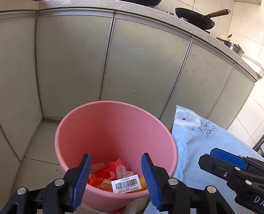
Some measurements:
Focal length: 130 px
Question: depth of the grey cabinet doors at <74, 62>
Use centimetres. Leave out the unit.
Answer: 60.1

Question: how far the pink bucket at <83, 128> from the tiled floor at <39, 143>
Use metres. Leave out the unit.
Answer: 0.581

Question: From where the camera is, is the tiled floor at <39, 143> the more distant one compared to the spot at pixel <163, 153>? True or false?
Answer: true

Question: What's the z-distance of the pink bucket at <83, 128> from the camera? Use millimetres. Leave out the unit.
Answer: 283

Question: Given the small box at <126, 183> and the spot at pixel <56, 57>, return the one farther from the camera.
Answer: spot at pixel <56, 57>

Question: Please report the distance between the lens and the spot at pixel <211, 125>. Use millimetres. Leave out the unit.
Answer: 348

